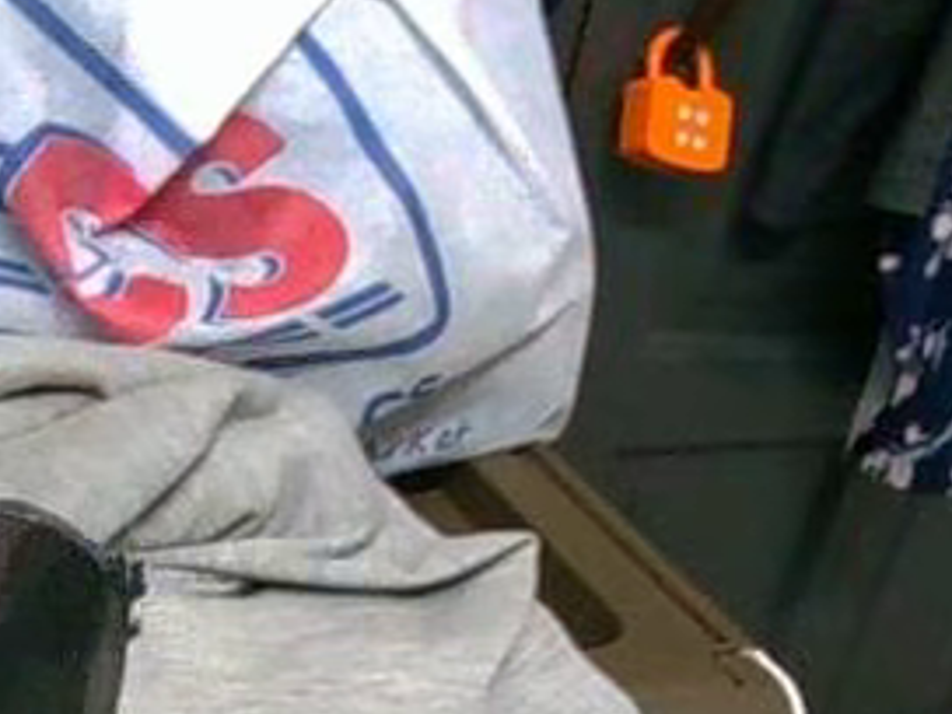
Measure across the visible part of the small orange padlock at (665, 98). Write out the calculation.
True span ≈ 6.6 cm
Edges: (623, 94), (734, 106)
Span in the image = √((734 - 623)² + (106 - 94)²) = 112 px
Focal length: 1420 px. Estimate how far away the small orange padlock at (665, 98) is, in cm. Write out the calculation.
Distance from the camera = focal length × true span / span in the image = 1420 × 6.6 / 112 = 83.7 cm
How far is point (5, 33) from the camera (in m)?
0.326
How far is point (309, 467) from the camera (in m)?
0.333
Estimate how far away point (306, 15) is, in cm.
37.1
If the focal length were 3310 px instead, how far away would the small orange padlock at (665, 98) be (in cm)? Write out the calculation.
Distance from the camera = focal length × true span / span in the image = 3310 × 6.6 / 112 = 195.1 cm
